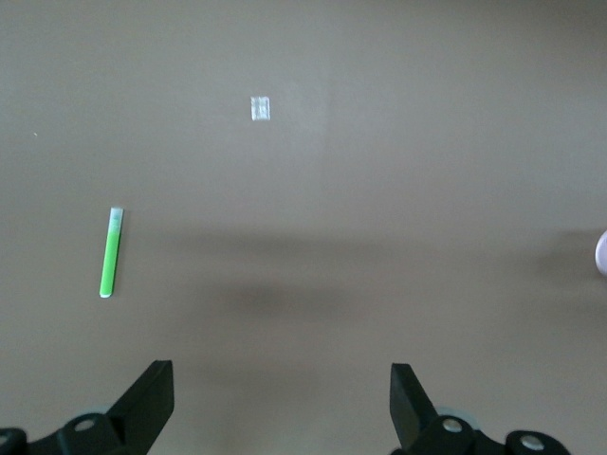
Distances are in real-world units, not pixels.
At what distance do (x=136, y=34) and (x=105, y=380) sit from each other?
0.51 m

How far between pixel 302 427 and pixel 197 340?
0.22 m

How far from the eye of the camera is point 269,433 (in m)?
0.59

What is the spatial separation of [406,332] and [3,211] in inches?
24.43

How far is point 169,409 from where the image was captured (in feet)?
0.49

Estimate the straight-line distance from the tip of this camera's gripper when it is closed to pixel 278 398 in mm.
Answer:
471

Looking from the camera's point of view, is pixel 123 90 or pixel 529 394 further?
pixel 529 394

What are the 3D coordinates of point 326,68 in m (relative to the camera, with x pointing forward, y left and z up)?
(0.496, -0.027, 0.221)

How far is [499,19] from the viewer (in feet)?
1.61

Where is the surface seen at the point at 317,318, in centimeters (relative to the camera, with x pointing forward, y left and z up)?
(57.2, -1.7, -13.6)

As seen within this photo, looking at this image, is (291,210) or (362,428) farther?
(362,428)

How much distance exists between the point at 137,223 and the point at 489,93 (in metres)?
0.53

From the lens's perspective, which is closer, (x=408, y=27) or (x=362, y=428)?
(x=408, y=27)

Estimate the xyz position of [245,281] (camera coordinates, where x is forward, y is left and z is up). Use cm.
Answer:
(55.6, 9.3, -7.5)

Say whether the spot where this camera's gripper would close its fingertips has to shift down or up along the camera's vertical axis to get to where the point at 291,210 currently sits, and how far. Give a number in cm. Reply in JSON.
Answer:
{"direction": "up", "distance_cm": 9.2}

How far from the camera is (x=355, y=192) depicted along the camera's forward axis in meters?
0.53

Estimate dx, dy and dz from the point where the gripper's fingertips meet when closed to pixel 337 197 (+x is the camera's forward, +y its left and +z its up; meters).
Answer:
(0.370, -0.055, 0.112)

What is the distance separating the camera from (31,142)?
49.9 cm

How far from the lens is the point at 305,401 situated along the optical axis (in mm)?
587

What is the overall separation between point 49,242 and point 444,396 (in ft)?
2.14

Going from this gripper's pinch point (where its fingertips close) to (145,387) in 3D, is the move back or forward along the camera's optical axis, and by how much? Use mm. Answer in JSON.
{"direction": "back", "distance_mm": 39}

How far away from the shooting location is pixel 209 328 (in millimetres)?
569

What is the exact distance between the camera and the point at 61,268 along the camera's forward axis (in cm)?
53.8

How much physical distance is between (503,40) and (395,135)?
191mm

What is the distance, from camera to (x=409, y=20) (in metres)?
0.49
